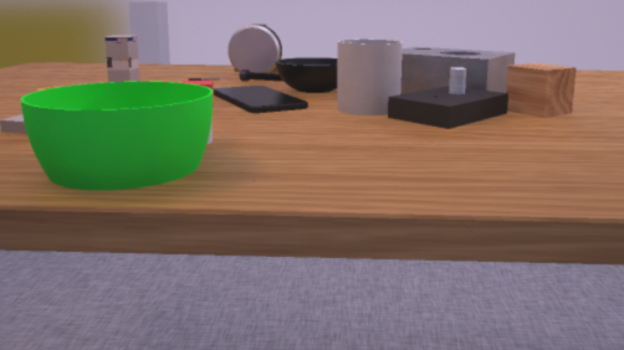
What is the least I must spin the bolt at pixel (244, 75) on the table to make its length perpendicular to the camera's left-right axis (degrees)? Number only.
67
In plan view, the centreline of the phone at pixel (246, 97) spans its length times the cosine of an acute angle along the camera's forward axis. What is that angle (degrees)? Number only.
26
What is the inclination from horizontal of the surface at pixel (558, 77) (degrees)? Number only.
90
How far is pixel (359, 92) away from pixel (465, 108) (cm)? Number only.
12
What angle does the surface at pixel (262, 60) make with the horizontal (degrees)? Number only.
90
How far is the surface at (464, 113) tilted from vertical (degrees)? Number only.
0
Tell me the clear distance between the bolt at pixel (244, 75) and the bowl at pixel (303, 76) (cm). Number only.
3
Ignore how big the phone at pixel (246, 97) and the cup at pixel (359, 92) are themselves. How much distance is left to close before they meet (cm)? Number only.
3
